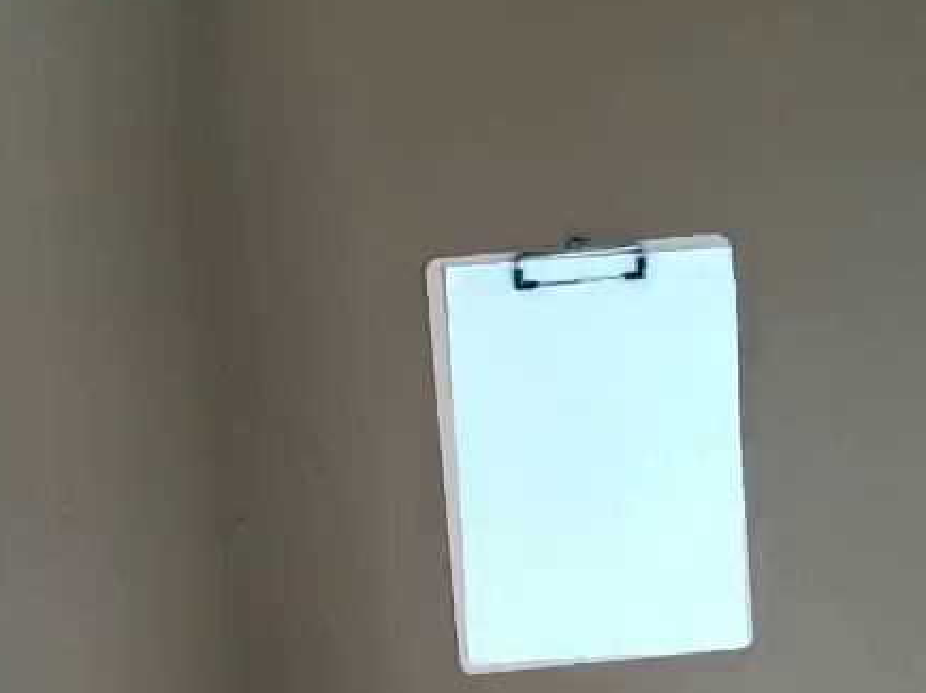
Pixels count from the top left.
How long is the clipboard, measured along its longest visible side?
31.6cm
